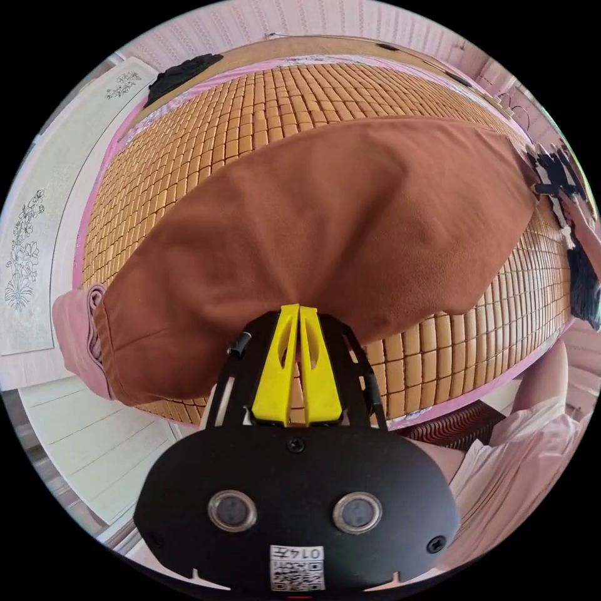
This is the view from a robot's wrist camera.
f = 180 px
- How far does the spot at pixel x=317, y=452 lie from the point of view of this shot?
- 4 cm.
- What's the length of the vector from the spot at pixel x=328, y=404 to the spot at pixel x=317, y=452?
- That's roughly 2 cm.
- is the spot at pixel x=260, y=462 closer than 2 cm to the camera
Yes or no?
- no
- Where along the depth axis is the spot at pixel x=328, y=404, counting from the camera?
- 6 cm.
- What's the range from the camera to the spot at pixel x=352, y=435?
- Somewhere near 5 cm.
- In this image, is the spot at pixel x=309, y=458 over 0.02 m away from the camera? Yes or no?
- yes
